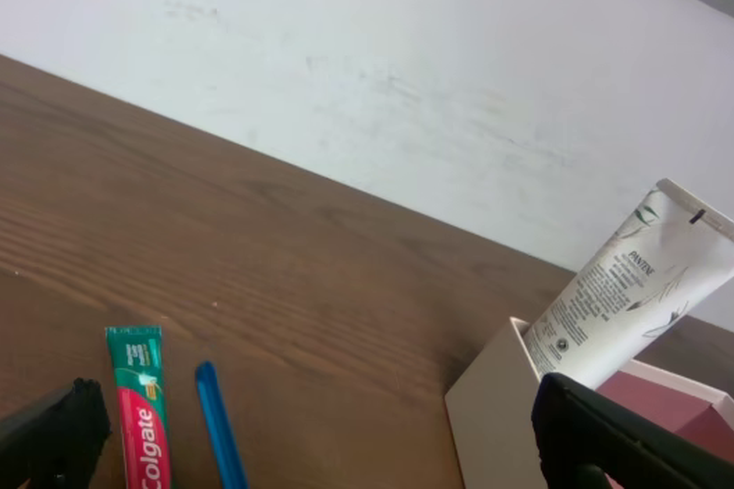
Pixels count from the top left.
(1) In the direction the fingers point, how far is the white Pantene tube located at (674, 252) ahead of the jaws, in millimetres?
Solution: 144
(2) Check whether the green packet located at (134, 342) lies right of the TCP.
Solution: no
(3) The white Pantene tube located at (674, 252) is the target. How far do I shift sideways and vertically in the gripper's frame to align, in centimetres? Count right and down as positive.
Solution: 19.8, 4.0
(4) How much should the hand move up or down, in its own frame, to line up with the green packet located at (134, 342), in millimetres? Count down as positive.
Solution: 110
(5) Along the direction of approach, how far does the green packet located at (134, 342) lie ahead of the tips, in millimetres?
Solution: 155
